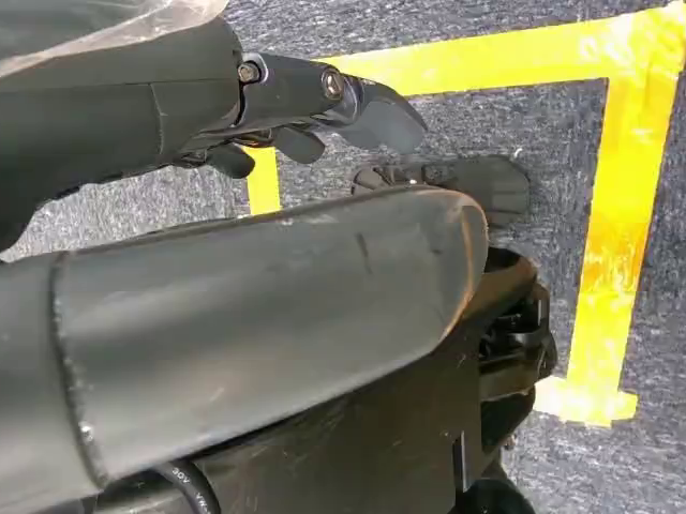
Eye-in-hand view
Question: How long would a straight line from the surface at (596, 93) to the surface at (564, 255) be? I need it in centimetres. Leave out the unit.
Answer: 18.8

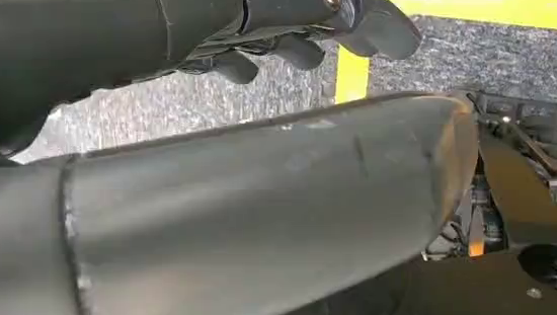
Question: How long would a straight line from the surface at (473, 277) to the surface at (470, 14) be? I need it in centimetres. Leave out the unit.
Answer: 44.5

